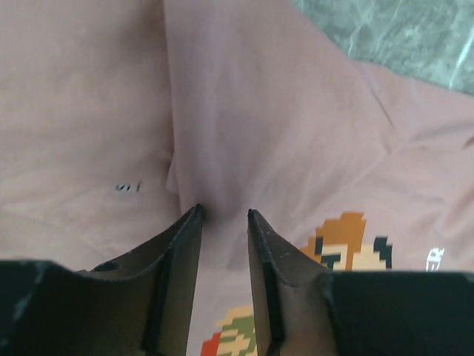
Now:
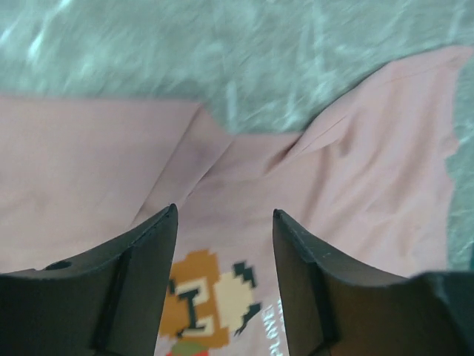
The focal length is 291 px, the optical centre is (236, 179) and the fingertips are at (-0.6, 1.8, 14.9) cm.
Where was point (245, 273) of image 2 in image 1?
[383, 251]
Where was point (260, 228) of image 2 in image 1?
[410, 205]
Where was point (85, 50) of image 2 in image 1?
out of view
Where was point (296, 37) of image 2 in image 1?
out of view
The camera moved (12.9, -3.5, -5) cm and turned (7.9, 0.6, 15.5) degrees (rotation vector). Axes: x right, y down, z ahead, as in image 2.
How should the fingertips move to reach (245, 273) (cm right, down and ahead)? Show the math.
Same point in image 1: (383, 251)
Lens distortion: small
With the camera's turn undone = (383, 251) rotated by (-7.9, -0.6, -15.5) degrees = (404, 251)
Disparity in x = 404 − 245 = 159 px
Pixels from centre = 404 − 236 = 168 px
Depth = (focal length × move right − pixels from centre × move ahead) ÷ disparity = (291 × 12.9 − 168 × (-5)) ÷ 159 = (3753.9 − (-840)) ÷ 159 = 4593.9 ÷ 159 = 28.9 cm
Right of the camera = (x − centre x) × depth ÷ focal length = (245 − 236) × 28.9 ÷ 291 = 0.9 cm
Down from the camera = (y − centre y) × depth ÷ focal length = (273 − 179) × 28.9 ÷ 291 = 9.3 cm
Offset = (right, down, depth) − fingertips = (0.9, 9.3, 28.9) − (-0.6, 1.8, 14.9) = (1.5, 7.5, 14.0) cm
Between the fingers? no
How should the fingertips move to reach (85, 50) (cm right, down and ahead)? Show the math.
Same point in image 1: out of view, so can't triangulate
Depth ≈ 19.9 cm
Right of the camera ≈ -10.4 cm
Down from the camera ≈ -9.0 cm
Offset = (right, down, depth) − fingertips = (-10.4, -9.0, 19.9) − (-0.6, 1.8, 14.9) = (-9.8, -10.8, 5.0) cm
Between the fingers? no
